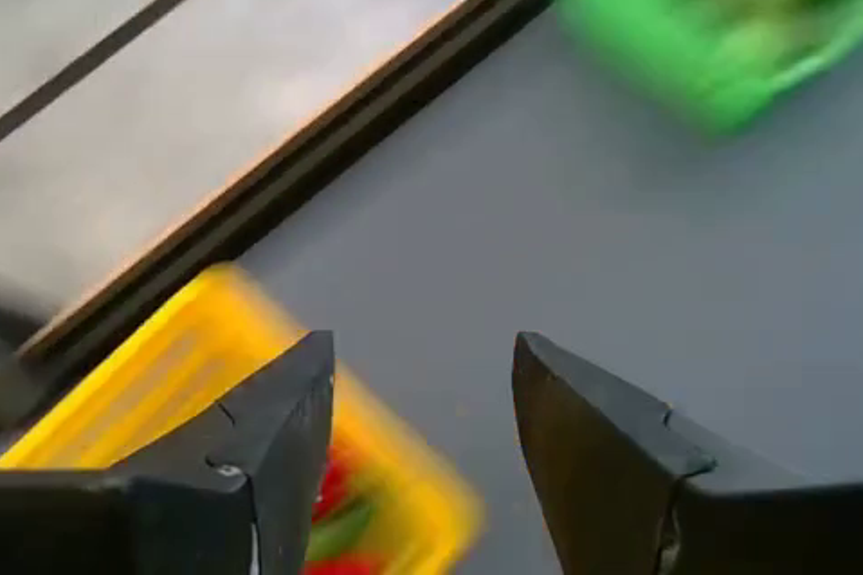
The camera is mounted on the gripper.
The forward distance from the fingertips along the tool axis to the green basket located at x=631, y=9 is 16.3 centimeters.
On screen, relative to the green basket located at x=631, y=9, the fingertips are lower.
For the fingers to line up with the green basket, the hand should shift 9.5 centimeters right.
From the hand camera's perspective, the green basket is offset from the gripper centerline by 6.9 centimeters up.
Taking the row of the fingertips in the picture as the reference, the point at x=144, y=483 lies below it.
